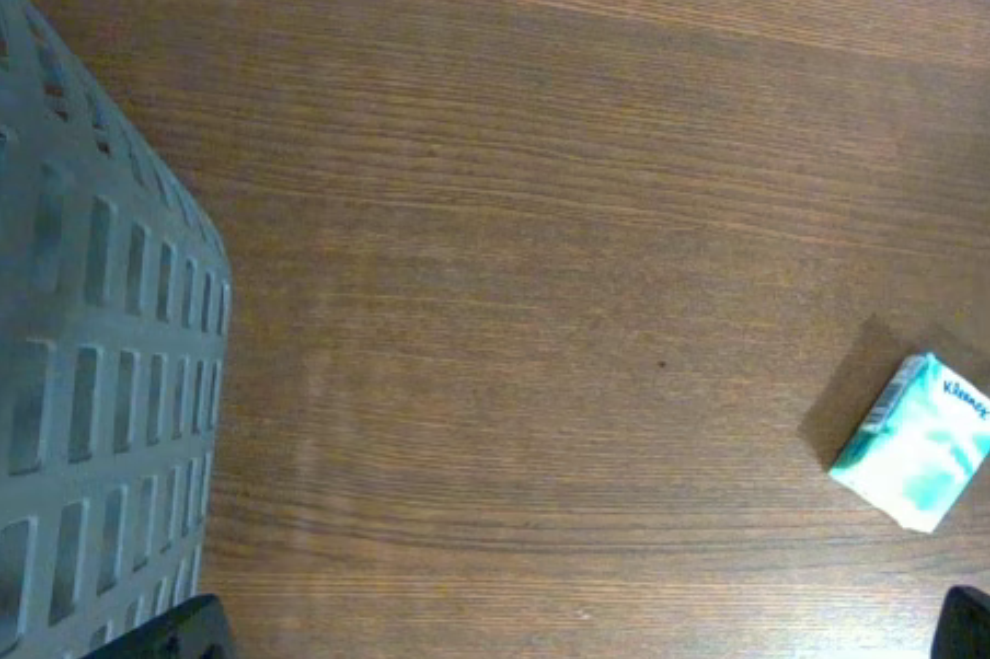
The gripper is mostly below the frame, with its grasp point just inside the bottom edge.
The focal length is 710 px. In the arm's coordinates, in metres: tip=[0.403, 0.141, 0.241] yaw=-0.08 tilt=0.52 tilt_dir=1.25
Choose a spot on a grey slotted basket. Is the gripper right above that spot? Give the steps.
Grey slotted basket: at (58, 279)
Where the gripper would land: (516, 473)
Gap right in the image ≈ -0.104 m
Gap up in the image ≈ 0.056 m
Image right, in the arm's axes = (cos(yaw), sin(yaw)) = (cos(-0.08), sin(-0.08)) = (0.997, -0.080)
Image up, in the arm's axes = (-sin(yaw), cos(yaw)) = (0.080, 0.997)
Move = gap right · image right + gap up · image up = -0.104 · (0.997, -0.080) + 0.056 · (0.080, 0.997) = (-0.099, 0.064) m
New position = tip + move = (0.403, 0.141) + (-0.099, 0.064) = (0.304, 0.205) m
Length of the move = √((-0.099)² + 0.064²) = 0.118 m
Lined up (within 0.02 m)? 0.118 ≥ 0.02, so no
